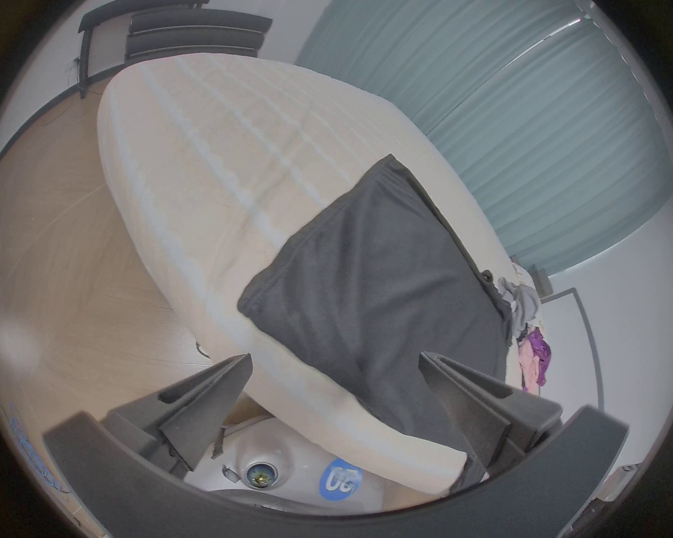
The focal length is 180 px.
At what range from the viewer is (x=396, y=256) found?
0.755ft

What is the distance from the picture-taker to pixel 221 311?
118 millimetres

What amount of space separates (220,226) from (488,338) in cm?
50.6

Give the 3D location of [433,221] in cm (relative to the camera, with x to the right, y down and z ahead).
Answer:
(20.4, -9.9, 34.9)

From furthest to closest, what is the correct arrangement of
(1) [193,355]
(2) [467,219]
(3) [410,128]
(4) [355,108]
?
1. (3) [410,128]
2. (2) [467,219]
3. (4) [355,108]
4. (1) [193,355]

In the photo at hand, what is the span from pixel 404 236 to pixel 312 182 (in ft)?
0.491

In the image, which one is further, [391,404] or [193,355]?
[193,355]

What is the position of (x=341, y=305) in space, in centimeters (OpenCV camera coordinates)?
(0.4, 3.2, 15.5)

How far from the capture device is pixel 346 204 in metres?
0.215

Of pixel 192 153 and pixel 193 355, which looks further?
pixel 193 355

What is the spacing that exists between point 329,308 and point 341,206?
4.84 inches

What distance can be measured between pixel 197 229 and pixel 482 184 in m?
1.781

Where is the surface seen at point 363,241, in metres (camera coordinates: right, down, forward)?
(0.030, -0.032, 0.206)

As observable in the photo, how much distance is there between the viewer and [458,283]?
1.017 feet

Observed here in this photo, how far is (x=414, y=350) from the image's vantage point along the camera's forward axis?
185mm

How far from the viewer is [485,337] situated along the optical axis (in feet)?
1.012

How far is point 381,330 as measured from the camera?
170 mm

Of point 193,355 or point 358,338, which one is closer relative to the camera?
point 358,338

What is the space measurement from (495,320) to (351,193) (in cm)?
48.4

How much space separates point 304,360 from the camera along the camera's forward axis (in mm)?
124

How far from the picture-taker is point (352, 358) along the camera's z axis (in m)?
0.142

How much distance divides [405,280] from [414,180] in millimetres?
259

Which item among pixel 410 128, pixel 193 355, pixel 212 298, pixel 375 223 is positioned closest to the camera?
pixel 212 298
